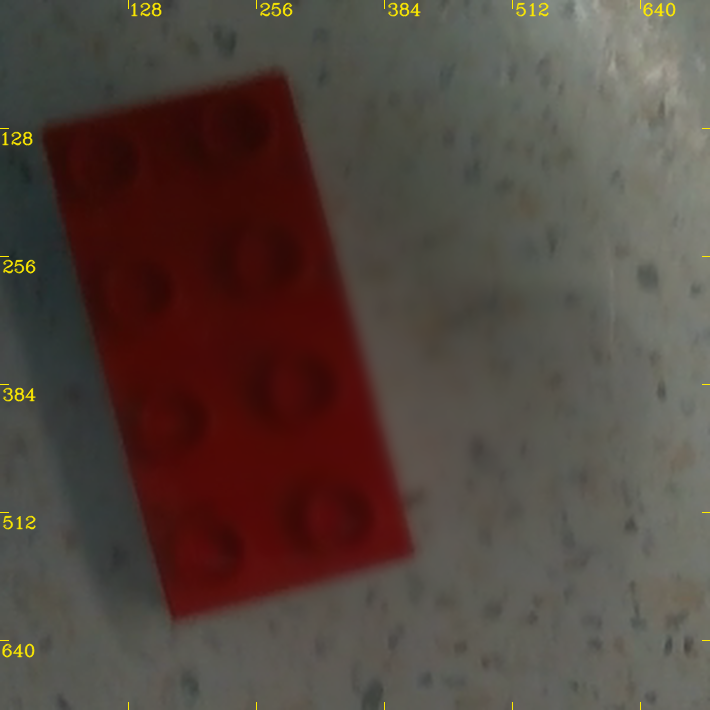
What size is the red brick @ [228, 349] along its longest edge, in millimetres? 62
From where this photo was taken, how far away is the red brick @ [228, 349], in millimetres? 114
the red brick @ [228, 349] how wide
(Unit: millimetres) 31
